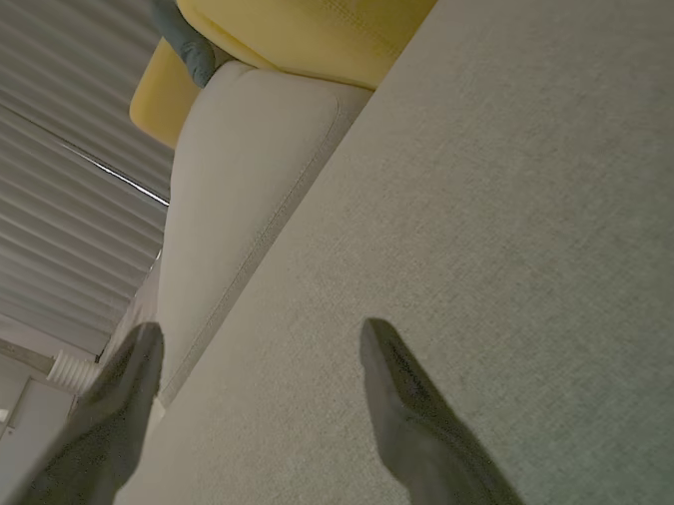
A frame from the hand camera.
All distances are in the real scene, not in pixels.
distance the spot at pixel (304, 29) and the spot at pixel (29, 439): 2865 mm
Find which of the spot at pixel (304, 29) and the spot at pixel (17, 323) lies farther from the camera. The spot at pixel (17, 323)
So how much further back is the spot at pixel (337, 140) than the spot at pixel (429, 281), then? 410 mm
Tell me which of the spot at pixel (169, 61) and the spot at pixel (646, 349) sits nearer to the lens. The spot at pixel (646, 349)
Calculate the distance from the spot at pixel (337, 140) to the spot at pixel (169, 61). 2336 mm
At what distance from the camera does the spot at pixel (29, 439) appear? 2494 mm
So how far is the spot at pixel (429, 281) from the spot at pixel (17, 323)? 4496 mm
